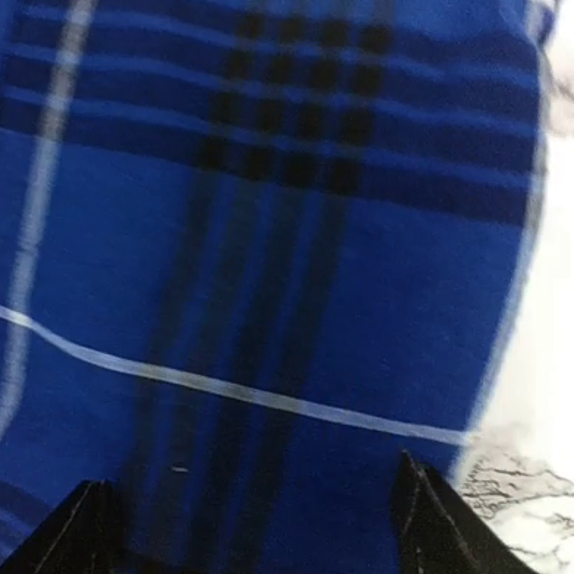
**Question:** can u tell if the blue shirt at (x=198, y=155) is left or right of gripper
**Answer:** Left

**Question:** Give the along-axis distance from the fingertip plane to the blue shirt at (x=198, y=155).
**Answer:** 2.1 in

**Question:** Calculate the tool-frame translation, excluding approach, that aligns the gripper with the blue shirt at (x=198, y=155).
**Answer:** 0.4 in left, 2.2 in up

